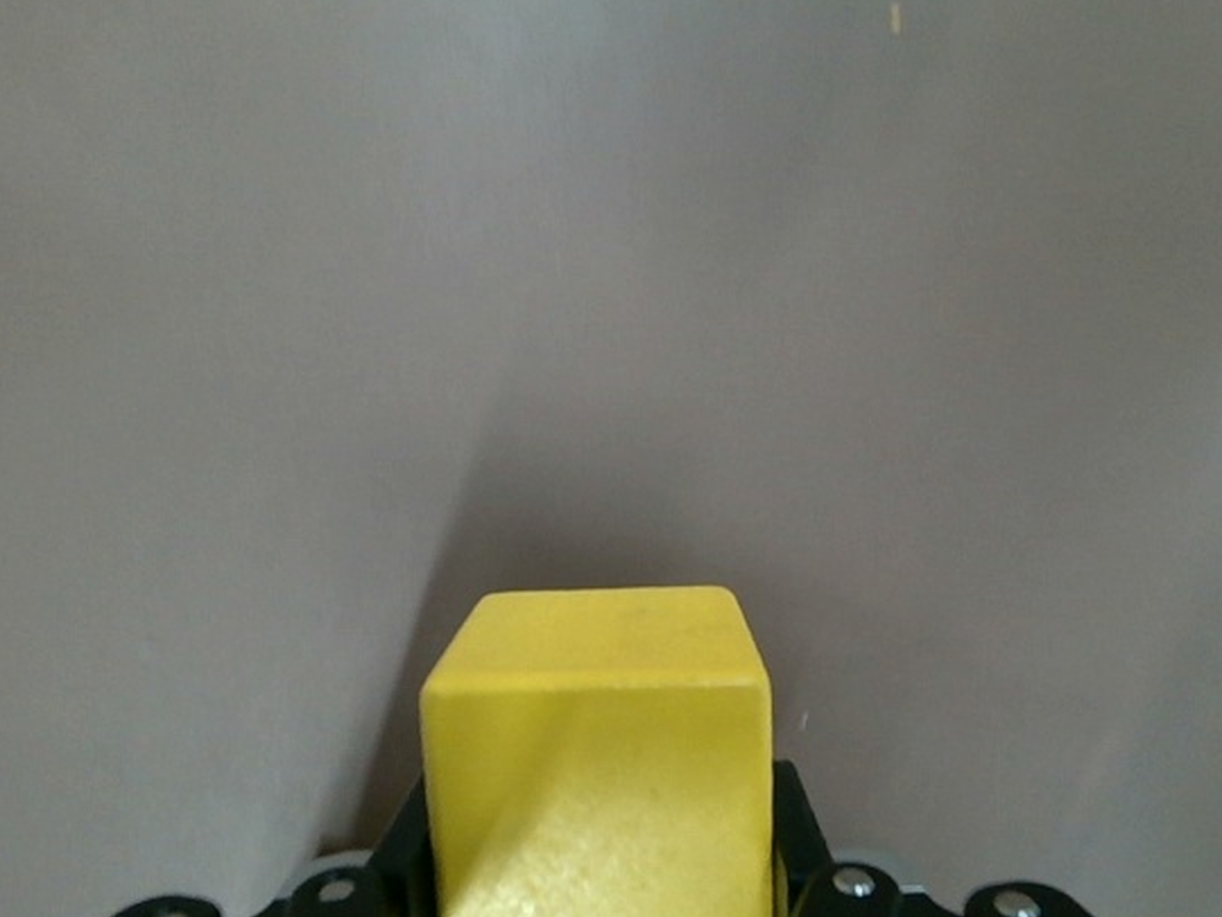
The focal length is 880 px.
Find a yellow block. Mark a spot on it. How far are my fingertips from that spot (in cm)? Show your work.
Where the fingertips would meet: at (611, 800), depth ~ 16.4 cm
Yellow block: at (600, 793), depth ~ 11.7 cm
Forward = object depth - fingertip depth = 11.7 - 16.4 = -4.7 cm
Right of the fingertips ~ 0.2 cm
Down from the fingertips ~ -1.8 cm
Total distance = sqrt(forward**2 + right**2 + down**2) = sqrt((-4.7)**2 + 0.2**2 + (-1.8)**2) = 5.0 cm
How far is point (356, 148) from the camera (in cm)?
33.5
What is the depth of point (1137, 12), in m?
0.377
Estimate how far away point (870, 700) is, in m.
0.430
